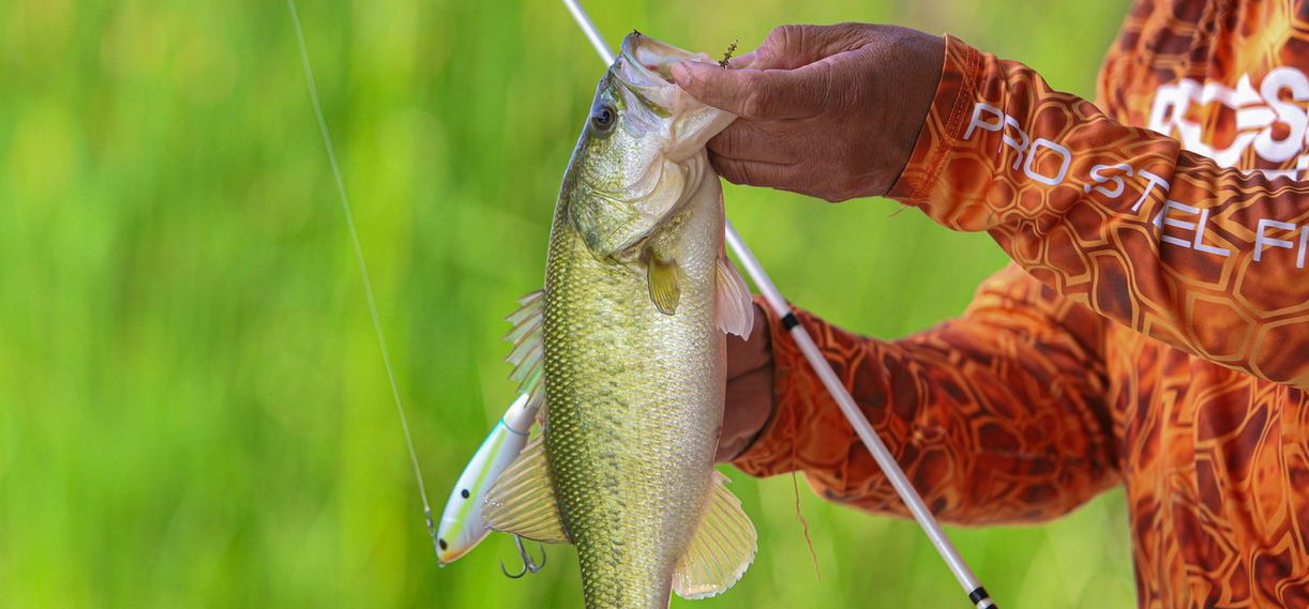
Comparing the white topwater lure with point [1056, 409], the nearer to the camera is the white topwater lure.
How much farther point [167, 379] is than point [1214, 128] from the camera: 37 cm.
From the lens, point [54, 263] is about 126 cm away.
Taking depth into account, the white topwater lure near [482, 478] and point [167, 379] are 49 cm apart.
